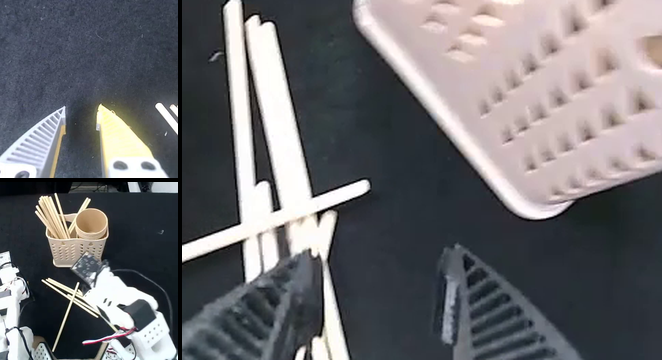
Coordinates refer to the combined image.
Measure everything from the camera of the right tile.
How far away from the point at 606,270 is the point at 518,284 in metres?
0.044

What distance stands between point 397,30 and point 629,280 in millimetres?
157

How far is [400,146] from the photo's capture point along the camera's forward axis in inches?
11.13

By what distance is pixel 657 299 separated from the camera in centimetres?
30.0

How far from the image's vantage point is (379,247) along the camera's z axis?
10.72 inches

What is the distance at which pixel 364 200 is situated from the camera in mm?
275

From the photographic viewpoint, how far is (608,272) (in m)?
0.296

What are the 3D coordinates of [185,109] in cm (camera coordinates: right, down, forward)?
(-10.3, -3.1, 26.2)

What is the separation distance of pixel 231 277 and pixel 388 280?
6.7cm

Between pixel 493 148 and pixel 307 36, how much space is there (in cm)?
9.9

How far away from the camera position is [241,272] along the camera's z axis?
0.841 ft

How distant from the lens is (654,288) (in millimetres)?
301

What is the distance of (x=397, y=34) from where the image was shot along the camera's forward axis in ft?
0.921

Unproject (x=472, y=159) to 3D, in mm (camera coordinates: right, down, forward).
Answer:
(23, -10, 289)
